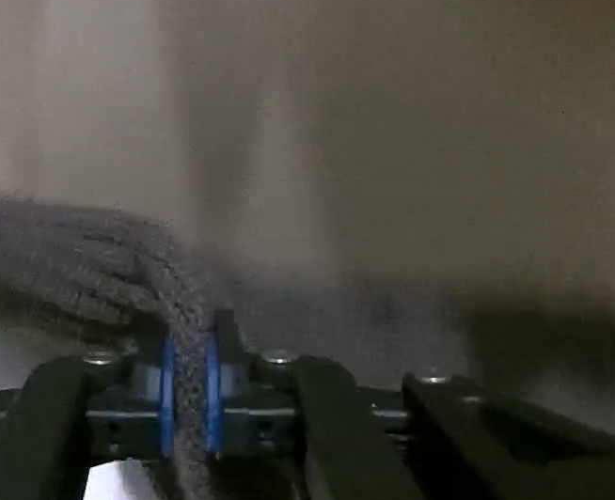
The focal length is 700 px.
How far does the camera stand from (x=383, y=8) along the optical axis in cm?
18.4

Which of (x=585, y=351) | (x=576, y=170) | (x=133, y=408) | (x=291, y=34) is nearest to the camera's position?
(x=133, y=408)

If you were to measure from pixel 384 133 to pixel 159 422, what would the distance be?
136 millimetres

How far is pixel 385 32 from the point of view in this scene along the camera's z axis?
0.188 metres

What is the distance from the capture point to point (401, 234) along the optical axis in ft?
0.787

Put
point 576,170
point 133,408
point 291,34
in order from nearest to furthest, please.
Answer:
point 133,408 → point 291,34 → point 576,170

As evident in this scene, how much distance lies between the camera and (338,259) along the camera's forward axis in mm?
247

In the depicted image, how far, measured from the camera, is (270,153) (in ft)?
0.710

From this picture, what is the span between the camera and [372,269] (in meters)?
0.251

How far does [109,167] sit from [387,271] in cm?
10.4

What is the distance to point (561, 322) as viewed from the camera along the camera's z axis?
0.882 ft

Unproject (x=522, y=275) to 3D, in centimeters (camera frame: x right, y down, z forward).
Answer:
(8.1, 1.1, 25.5)

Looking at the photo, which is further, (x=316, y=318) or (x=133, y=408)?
(x=316, y=318)

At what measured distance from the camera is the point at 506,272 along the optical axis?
0.253m

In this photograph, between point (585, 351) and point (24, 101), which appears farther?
point (585, 351)

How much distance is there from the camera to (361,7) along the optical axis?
0.601 feet

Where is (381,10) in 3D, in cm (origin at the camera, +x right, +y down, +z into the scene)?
(2.2, -6.5, 18.4)

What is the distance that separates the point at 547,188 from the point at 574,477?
17.1 cm

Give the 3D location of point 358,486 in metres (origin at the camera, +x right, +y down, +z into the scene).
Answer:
(0.006, 0.026, 0.073)

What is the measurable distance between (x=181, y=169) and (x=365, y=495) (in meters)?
0.165

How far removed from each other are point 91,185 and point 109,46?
0.053m
